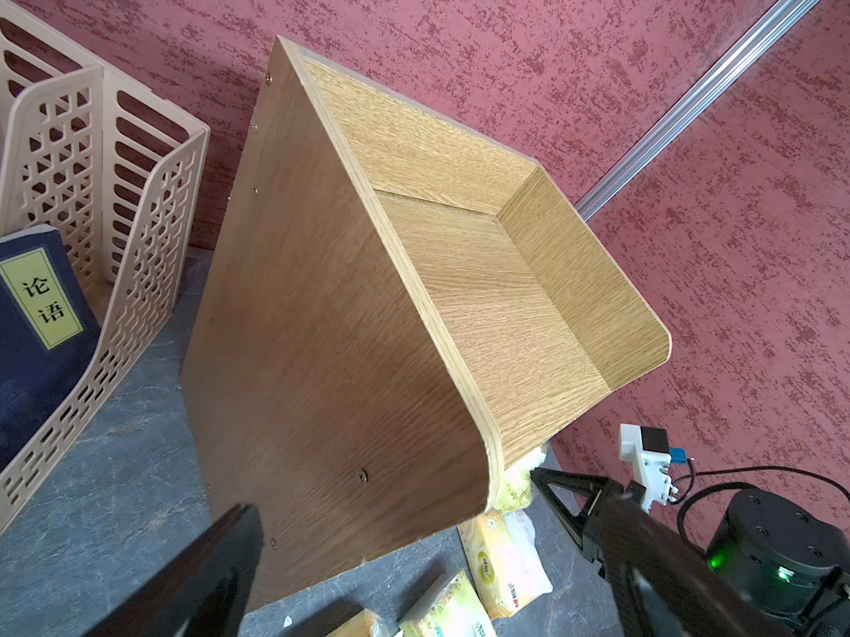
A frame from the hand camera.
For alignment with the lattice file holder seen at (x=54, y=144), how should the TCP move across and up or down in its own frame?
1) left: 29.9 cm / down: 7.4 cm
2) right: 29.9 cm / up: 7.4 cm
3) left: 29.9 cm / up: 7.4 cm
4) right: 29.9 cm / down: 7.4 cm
3) left: 29.9 cm / up: 7.4 cm
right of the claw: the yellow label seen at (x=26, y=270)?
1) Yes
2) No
2) No
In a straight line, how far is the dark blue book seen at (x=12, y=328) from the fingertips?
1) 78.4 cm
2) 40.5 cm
2) 40.5 cm
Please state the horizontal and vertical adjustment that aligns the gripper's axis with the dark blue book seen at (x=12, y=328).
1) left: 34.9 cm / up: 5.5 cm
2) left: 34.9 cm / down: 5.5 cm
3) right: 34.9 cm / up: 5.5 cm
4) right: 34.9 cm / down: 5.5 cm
2) left: 34.9 cm / down: 5.5 cm
